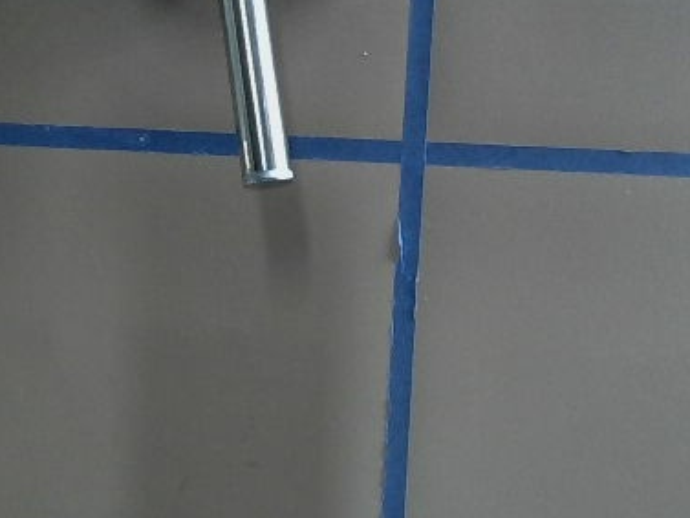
Seen from the camera, point (x=328, y=37) lies at a depth of 35.7cm.
As the crow flies, point (x=646, y=132) to point (x=328, y=37) is 14.0cm.
Along the camera's viewing axis, point (x=13, y=377) is 38.5cm out.
